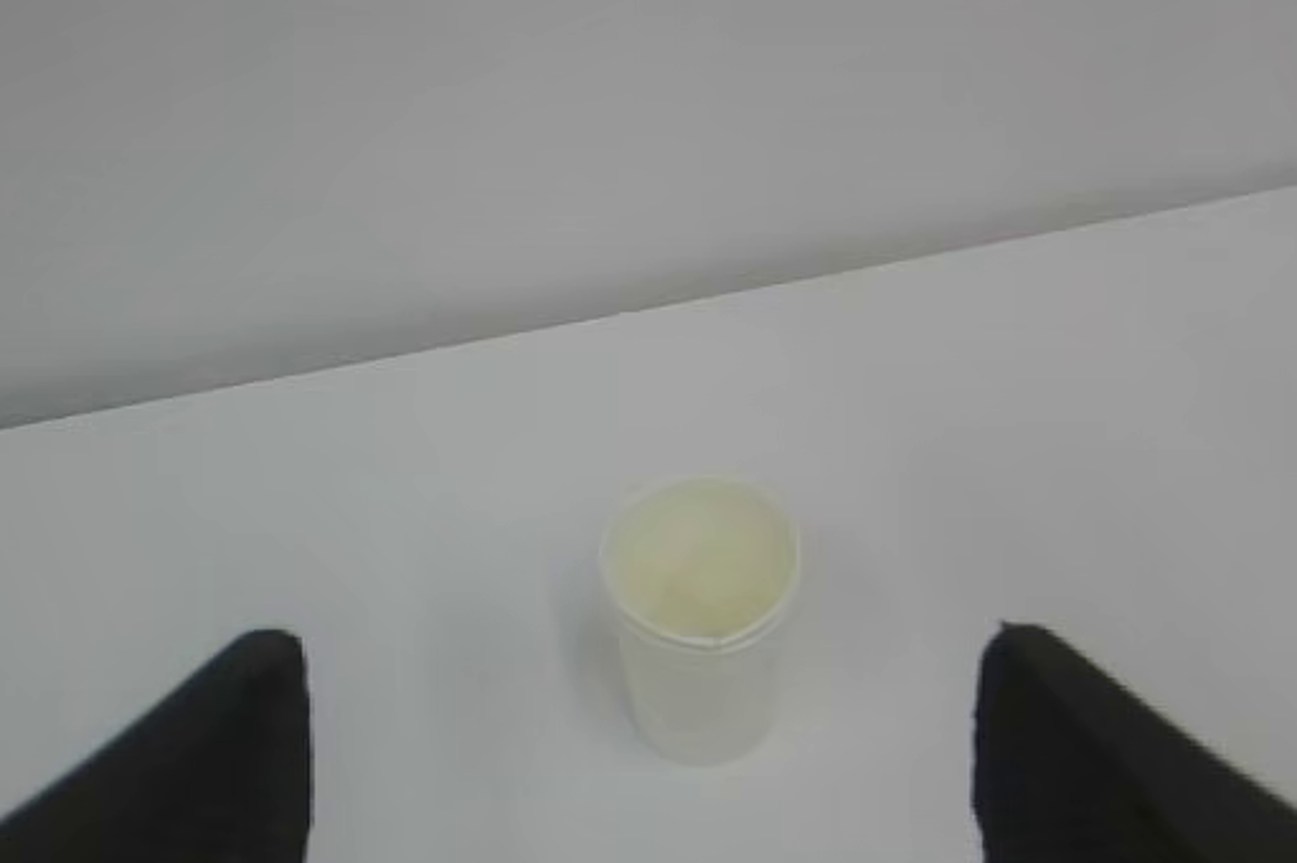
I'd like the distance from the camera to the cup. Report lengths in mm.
463
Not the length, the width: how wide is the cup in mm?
60
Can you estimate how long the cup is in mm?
102
